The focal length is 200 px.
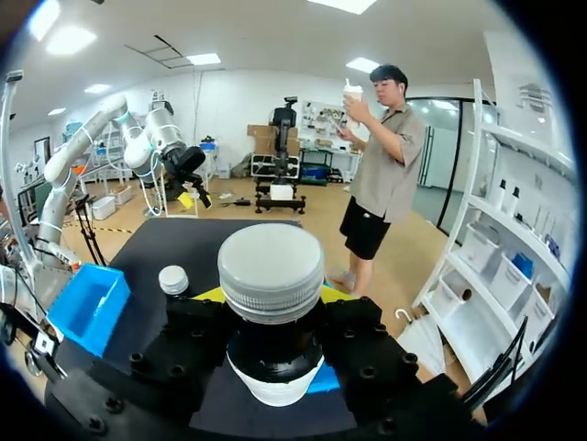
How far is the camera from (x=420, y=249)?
203.3 cm

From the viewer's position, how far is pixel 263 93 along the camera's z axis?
3.71 m

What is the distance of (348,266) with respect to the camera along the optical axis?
1.77 m

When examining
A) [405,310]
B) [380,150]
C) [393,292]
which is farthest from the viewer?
[393,292]

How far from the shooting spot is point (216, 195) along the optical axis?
3145 millimetres

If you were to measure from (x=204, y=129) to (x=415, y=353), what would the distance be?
4893 millimetres

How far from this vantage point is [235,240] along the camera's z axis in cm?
8.4

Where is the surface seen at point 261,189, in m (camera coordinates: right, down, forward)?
(-0.331, -0.405, 3.099)

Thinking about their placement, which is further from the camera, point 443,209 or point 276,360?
point 443,209

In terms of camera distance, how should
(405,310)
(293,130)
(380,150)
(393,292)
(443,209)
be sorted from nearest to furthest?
(380,150)
(405,310)
(393,292)
(443,209)
(293,130)

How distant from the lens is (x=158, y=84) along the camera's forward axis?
3.10 metres

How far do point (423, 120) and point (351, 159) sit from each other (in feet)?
7.20

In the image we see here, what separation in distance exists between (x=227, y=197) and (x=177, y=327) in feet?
10.48

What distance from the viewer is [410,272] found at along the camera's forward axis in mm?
1638

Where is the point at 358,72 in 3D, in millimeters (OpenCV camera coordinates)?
(1598, -3015, 3047)

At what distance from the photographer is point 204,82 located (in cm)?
336.0

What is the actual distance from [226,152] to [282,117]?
2.21 m

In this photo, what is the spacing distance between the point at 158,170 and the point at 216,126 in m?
3.88

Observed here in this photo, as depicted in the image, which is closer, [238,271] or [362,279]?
[238,271]

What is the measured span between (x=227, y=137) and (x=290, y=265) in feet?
14.64

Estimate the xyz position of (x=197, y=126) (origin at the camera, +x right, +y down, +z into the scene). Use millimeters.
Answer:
(-1916, -2001, 3764)

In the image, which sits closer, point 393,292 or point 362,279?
point 362,279

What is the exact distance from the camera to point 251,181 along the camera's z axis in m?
3.97
